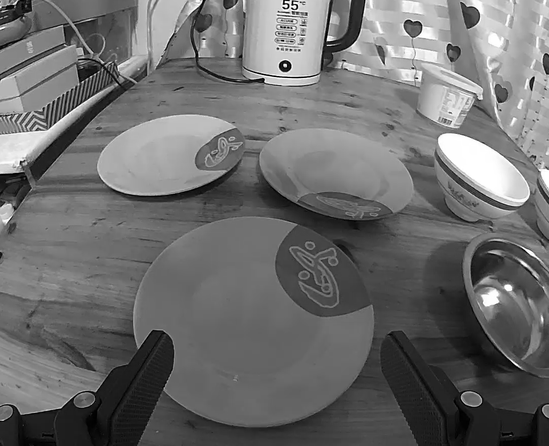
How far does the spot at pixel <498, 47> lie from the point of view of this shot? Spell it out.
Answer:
Four hundred seventy-nine millimetres
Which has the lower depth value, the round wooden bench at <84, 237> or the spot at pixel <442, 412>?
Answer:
The spot at pixel <442, 412>
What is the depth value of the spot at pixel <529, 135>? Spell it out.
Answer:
Seven hundred ten millimetres
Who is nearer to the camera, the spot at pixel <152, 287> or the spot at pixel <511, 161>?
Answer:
The spot at pixel <152, 287>
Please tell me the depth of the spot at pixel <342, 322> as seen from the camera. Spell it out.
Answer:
One hundred eighty-seven millimetres
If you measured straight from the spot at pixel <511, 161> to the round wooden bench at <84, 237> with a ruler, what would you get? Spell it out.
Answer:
Six hundred thirty-one millimetres
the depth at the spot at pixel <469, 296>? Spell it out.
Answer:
One hundred sixty-nine millimetres
